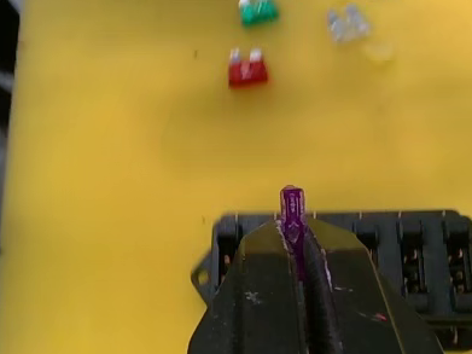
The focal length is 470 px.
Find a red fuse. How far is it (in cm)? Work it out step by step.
Position in the image: (245, 74)
Opposite edges: (228, 68), (266, 68)
Apparent span = 266 − 228 = 38 px
Real span ≈ 1.7 cm
Depth = focal length × real span ÷ apparent span = 470 × 1.7 ÷ 38 = 21.0 cm
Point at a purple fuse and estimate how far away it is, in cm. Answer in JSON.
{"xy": [291, 196], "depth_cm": 10.4}
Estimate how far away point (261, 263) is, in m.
0.075
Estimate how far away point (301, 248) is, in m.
0.089
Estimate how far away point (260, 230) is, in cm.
9.1
